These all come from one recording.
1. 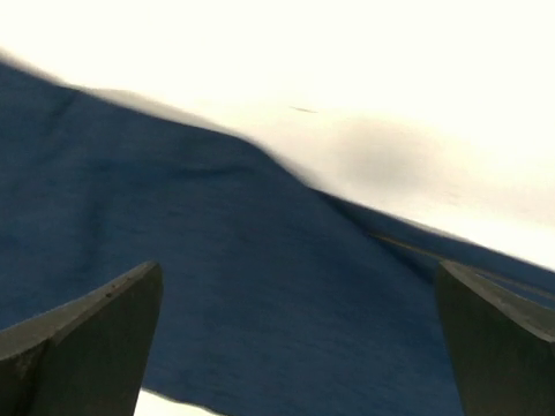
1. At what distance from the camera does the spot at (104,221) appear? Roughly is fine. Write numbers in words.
twenty-nine centimetres
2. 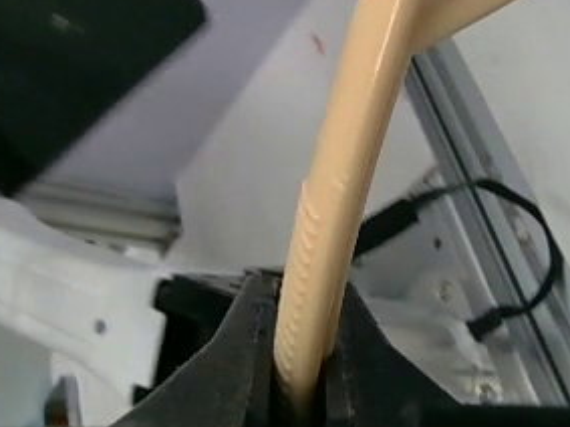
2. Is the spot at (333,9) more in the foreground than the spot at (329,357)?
no
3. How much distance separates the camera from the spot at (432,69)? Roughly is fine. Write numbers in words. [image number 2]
forty-six centimetres
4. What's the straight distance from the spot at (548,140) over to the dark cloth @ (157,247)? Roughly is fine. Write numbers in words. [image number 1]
twenty-three centimetres
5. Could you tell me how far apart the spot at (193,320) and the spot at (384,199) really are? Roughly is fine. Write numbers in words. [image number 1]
fourteen centimetres
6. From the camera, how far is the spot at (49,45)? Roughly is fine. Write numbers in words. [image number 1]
twenty-eight centimetres
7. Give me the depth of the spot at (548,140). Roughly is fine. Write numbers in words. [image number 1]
twenty-three centimetres
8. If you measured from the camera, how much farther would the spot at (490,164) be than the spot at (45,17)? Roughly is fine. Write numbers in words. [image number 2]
twenty-three centimetres
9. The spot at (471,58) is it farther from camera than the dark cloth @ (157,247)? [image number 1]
no
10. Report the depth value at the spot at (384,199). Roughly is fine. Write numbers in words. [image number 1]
twenty-six centimetres
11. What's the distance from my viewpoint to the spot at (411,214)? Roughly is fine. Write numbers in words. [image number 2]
forty-three centimetres
